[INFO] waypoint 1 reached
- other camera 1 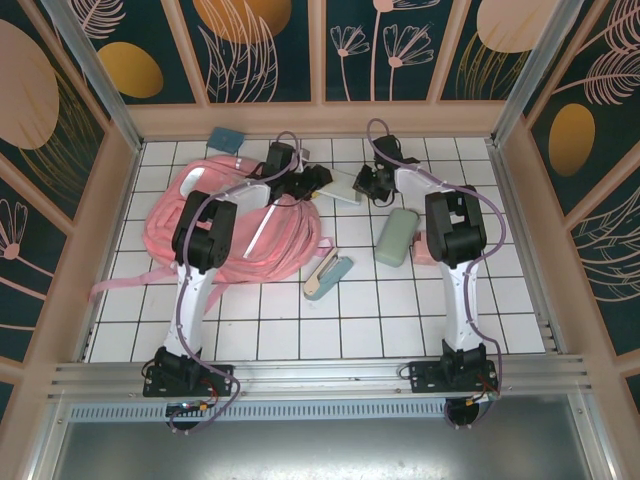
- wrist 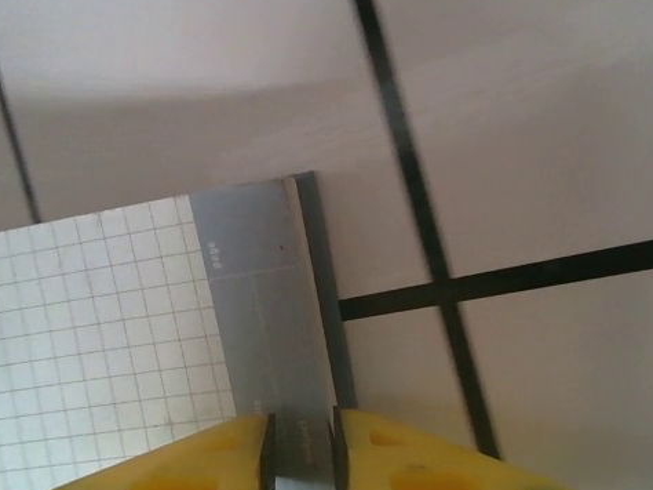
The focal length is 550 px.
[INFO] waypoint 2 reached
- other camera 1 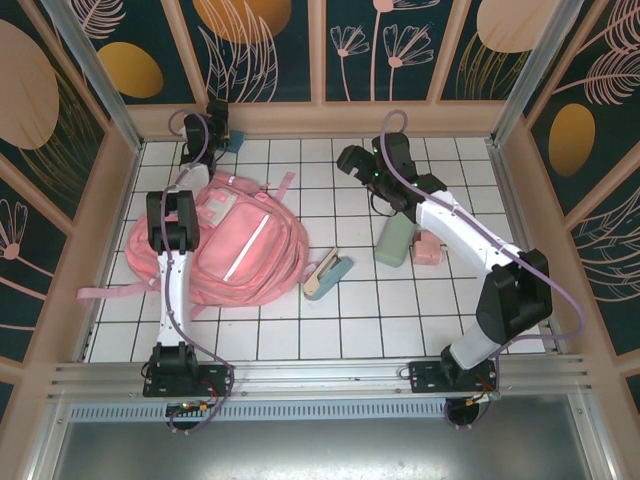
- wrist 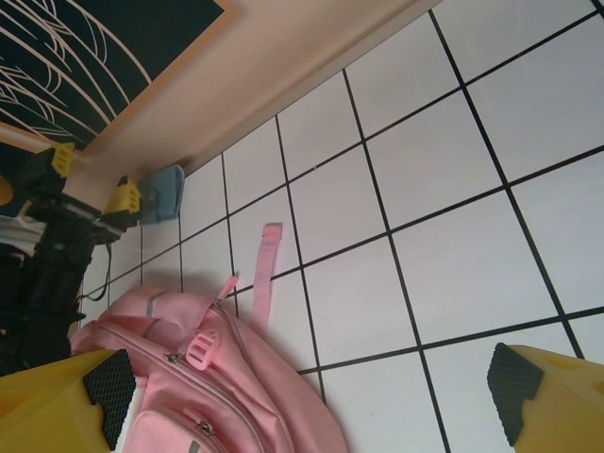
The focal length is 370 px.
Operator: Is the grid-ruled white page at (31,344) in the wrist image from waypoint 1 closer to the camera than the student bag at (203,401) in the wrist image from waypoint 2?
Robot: yes
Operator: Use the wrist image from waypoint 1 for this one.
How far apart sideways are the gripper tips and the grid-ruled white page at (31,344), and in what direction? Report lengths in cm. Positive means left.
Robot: +6.2
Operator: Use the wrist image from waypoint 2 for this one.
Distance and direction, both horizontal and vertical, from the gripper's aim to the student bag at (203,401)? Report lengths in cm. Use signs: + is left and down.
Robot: +9.3, +22.0
